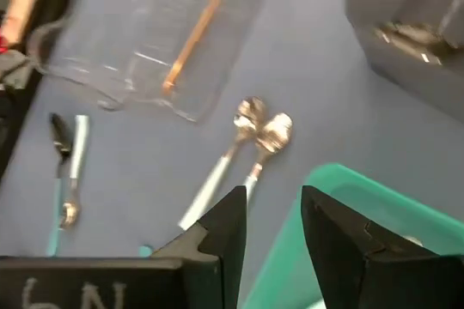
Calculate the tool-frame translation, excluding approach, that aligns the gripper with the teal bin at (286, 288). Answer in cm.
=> To center the teal bin at (286, 288) on the tool axis, the gripper moves 1.9 centimetres to the right and 14.9 centimetres down.
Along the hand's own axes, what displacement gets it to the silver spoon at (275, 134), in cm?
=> Go 1.0 centimetres to the right, 2.3 centimetres down and 16.4 centimetres forward.
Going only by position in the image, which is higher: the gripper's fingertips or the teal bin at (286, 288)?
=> In the image, the gripper's fingertips appear higher than the teal bin at (286, 288).
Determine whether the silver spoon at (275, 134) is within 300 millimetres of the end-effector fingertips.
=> yep
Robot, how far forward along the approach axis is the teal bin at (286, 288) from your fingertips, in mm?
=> Around 97 millimetres to go.
